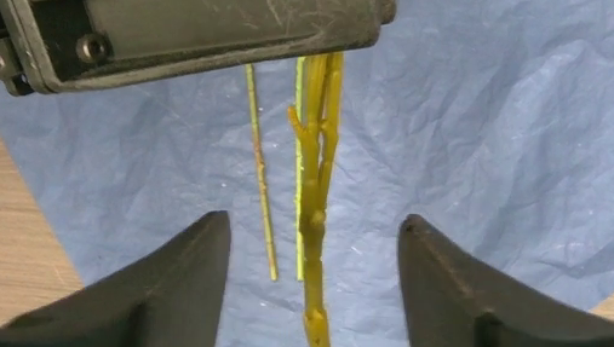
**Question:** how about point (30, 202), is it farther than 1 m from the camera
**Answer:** nope

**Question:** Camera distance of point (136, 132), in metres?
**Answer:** 0.448

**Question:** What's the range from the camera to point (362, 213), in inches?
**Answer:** 16.4

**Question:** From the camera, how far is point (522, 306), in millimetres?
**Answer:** 81

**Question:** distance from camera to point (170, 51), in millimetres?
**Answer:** 130

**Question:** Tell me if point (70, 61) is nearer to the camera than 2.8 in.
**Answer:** nope

